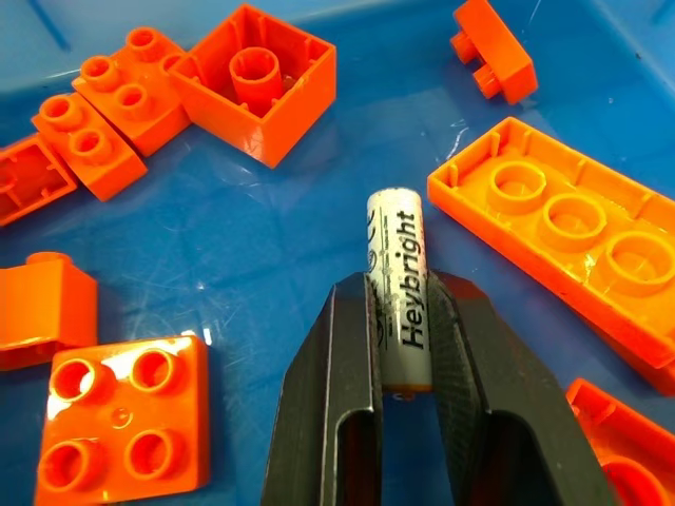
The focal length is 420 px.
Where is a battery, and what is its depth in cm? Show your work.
Location: (400, 286)
Edges: (393, 187), (402, 392)
Apparent size = sqrt((402 - 393)**2 + (392 - 187)**2) = 205 px
True size ~ 5.0 cm
Depth = focal length * true size / apparent size = 420 * 5.0 / 205 = 10.2 cm
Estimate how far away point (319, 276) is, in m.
0.108
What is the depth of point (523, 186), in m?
0.109
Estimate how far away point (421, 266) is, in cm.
9.9
